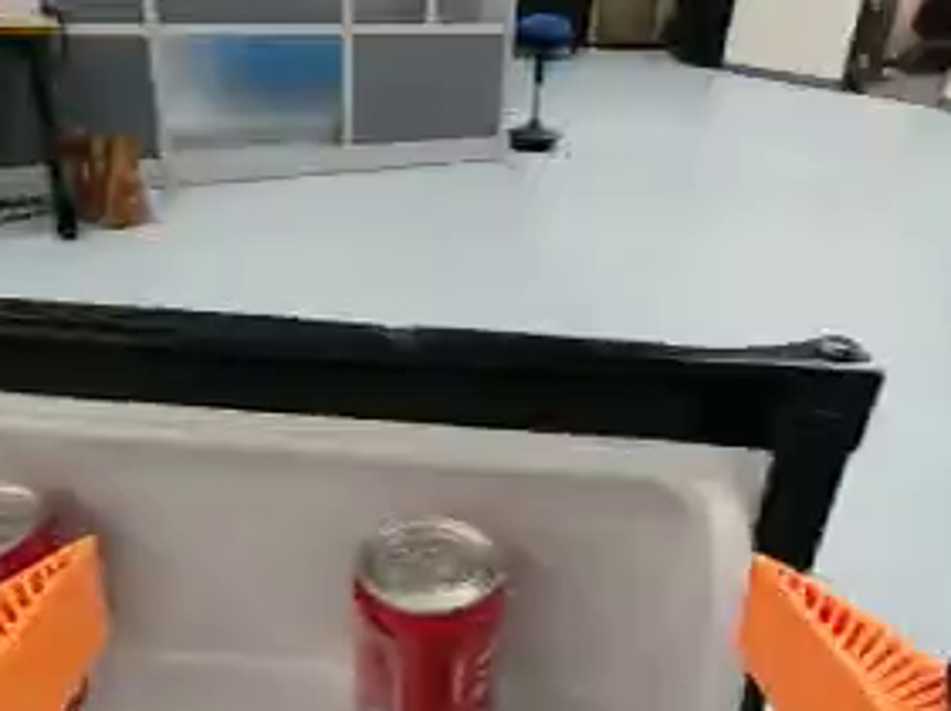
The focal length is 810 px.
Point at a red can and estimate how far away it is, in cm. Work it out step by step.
Position in the image: (431, 661)
Opposite edges: (360, 658), (492, 658)
Apparent size = 492 − 360 = 132 px
Real size ≈ 4.9 cm
Depth = focal length × real size / apparent size = 810 × 4.9 / 132 = 30.1 cm
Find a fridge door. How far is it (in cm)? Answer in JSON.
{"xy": [329, 360], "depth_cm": 30.0}
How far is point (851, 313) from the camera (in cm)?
261.9
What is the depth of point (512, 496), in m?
0.316
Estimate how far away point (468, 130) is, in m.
4.287
